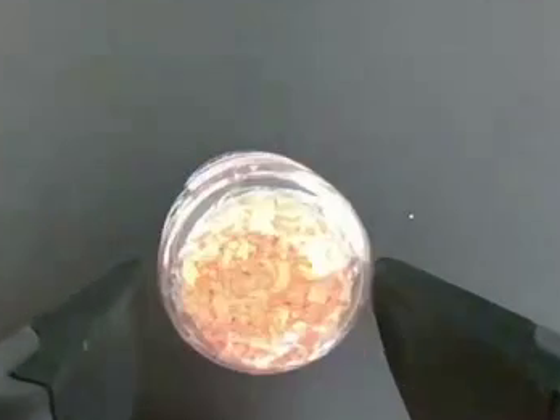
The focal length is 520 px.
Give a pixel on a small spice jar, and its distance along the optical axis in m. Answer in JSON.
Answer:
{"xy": [261, 263], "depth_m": 0.090}

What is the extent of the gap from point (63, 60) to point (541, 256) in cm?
14.3

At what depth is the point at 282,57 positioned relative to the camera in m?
0.139

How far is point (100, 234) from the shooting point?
5.51 inches

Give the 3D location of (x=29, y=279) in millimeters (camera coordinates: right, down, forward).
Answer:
(-70, 20, 139)

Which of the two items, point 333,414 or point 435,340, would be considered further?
point 333,414

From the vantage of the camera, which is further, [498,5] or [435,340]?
[498,5]

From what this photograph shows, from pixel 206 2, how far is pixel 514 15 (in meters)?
0.082

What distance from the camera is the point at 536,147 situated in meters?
0.152

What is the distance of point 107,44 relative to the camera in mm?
132

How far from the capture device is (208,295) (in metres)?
0.090

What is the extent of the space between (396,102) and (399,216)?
3.1 cm

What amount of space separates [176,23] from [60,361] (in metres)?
0.100

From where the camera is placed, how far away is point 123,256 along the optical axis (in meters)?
0.142

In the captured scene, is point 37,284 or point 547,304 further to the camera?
point 547,304

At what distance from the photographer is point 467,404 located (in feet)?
0.253

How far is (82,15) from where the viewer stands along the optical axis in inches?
5.13

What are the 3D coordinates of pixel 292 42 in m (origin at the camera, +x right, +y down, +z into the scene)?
(0.003, -0.045, 0.139)
